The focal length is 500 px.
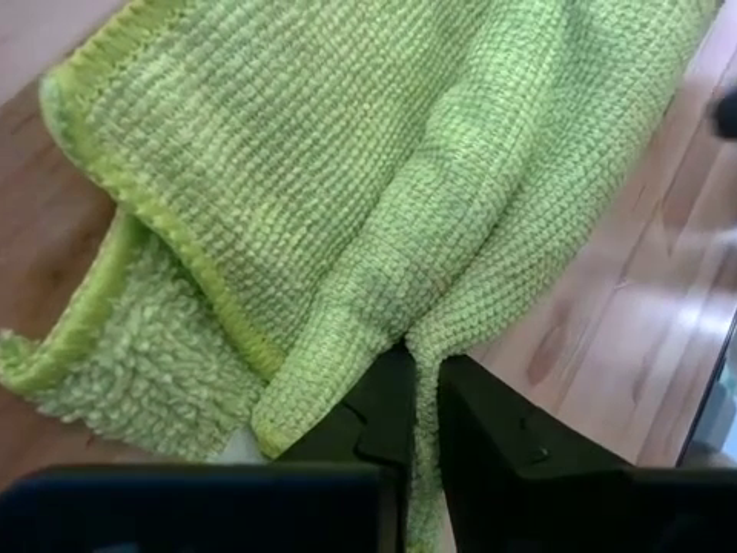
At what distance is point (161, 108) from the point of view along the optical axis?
80 mm

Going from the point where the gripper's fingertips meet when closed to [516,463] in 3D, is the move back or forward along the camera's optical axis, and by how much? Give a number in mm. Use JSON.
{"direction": "back", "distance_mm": 50}

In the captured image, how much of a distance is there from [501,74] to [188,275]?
2.96 inches

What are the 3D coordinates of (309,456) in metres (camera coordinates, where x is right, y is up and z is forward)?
(-0.007, -0.022, 0.061)

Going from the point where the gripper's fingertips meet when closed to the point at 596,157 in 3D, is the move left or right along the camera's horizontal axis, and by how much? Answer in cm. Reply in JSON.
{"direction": "right", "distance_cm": 3.4}

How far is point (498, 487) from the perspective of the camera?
63 mm

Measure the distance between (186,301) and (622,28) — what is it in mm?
104

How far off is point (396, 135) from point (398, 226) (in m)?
0.02

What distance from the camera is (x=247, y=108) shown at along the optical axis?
0.287 feet

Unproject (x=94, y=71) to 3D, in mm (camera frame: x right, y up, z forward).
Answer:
(-41, 30, 75)

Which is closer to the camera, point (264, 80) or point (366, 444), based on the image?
point (366, 444)

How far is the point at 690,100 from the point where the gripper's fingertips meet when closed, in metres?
0.19

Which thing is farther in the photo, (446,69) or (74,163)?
(446,69)

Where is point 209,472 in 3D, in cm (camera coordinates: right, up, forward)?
(-1.2, -1.4, 3.6)

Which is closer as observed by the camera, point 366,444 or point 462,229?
point 366,444

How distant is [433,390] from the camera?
93 millimetres

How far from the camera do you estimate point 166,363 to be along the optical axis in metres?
0.09

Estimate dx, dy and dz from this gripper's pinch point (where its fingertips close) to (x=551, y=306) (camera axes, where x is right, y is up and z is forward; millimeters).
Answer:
(50, 10, 63)

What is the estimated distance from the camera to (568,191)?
101 mm

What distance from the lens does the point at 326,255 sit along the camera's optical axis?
10.0 cm

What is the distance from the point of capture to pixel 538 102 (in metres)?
0.10

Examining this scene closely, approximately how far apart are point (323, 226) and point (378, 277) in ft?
0.05

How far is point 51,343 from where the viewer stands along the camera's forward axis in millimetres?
79
